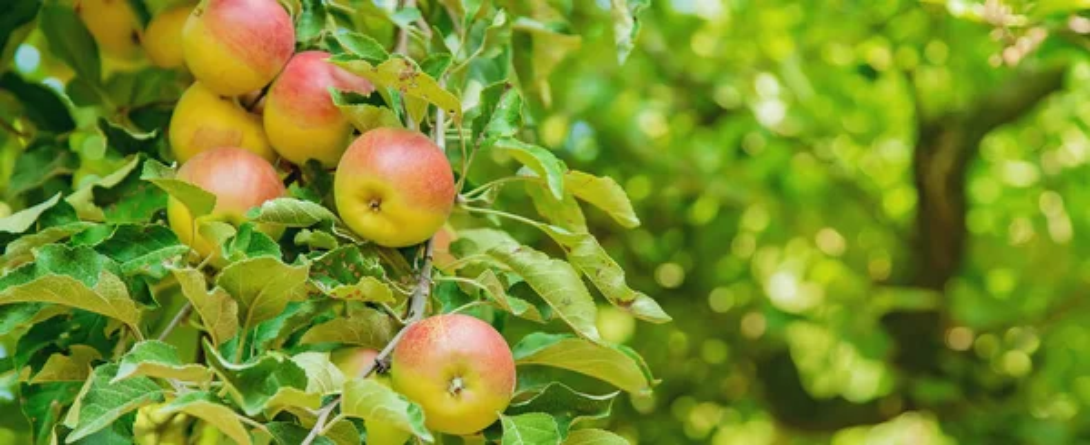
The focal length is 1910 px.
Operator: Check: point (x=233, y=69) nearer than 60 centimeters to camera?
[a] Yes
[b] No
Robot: b
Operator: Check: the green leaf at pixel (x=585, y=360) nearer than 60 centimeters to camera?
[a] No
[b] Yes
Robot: a
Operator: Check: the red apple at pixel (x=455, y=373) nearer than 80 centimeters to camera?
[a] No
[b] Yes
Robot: a
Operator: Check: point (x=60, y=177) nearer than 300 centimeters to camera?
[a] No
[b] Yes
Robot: b
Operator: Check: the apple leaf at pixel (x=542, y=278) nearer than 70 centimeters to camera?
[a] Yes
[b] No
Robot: b
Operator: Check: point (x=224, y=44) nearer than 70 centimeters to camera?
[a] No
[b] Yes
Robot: a
